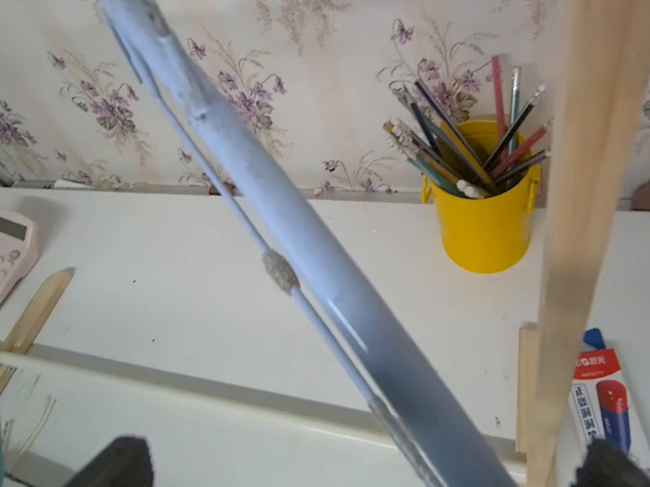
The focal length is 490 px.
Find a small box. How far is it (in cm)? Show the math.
Position in the image: (603, 413)
Edges: (577, 435), (636, 414)
Span in pixels = sqrt((636 - 577)**2 + (435 - 414)**2) = 63 px
True span ~ 4.8 cm
Distance from the camera = focal length * true span / span in pixels = 490 * 4.8 / 63 = 37.3 cm
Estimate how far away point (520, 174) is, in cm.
44.9
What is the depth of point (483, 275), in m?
0.495
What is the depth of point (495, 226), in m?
0.440
